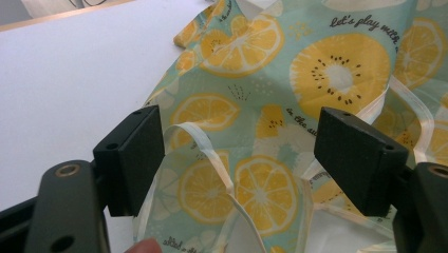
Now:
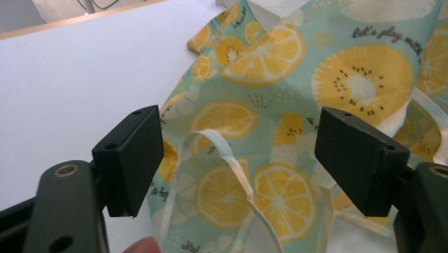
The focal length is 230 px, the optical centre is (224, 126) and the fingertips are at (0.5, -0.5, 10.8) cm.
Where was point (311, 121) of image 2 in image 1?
[290, 112]
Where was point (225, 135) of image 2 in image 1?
[204, 128]
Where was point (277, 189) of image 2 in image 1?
[259, 182]
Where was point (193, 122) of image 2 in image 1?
[174, 116]
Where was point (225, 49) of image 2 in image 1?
[210, 43]
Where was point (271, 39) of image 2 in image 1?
[250, 30]
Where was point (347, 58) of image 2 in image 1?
[325, 47]
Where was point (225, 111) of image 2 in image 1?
[206, 104]
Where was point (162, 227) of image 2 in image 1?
[141, 222]
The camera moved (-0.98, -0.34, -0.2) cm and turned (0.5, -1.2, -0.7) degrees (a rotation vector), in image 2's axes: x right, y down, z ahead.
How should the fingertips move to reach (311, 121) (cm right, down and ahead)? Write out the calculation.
Same point in image 1: (290, 112)
Lens distortion: small
With the camera's turn undone = (290, 112) rotated by (-0.5, 1.2, 0.7) degrees = (295, 115)
Disparity in x = 295 - 311 = -16 px
Pixels from centre = 295 - 224 = 71 px
Depth = (focal length * move right - pixels from centre * move ahead) / disparity = (230 * (-0.98) - 71 * (-0.2)) / (-16) = (-225.4 - (-14.2)) / (-16) = -211.2 / (-16) = 13.2 cm
Right of the camera = (x - centre x) * depth / focal length = (311 - 224) * 13.2 / 230 = 5.0 cm
Down from the camera = (y - centre y) * depth / focal length = (121 - 126) * 13.2 / 230 = -0.3 cm
From the fingertips = (right, down, depth) - fingertips = (5.0, -0.3, 13.2) - (0.5, -0.5, 10.8) = (4.5, 0.2, 2.4) cm
Would the fingertips close on that exact spot? no
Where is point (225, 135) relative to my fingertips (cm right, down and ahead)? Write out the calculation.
Same point in image 1: (204, 128)
Lens distortion: small
With the camera's turn undone = (204, 128) rotated by (-0.5, 1.2, 0.7) degrees = (209, 130)
Disparity in x = 209 - 225 = -16 px
Pixels from centre = 209 - 224 = -15 px
Depth = (focal length * move right - pixels from centre * move ahead) / disparity = (230 * (-0.98) - (-15) * (-0.2)) / (-16) = (-225.4 - 3) / (-16) = -228.4 / (-16) = 14.3 cm
Right of the camera = (x - centre x) * depth / focal length = (225 - 224) * 14.3 / 230 = 0.1 cm
Down from the camera = (y - centre y) * depth / focal length = (135 - 126) * 14.3 / 230 = 0.6 cm
From the fingertips = (right, down, depth) - fingertips = (0.1, 0.6, 14.3) - (0.5, -0.5, 10.8) = (-0.4, 1.1, 3.5) cm
Would the fingertips close on that exact spot? no
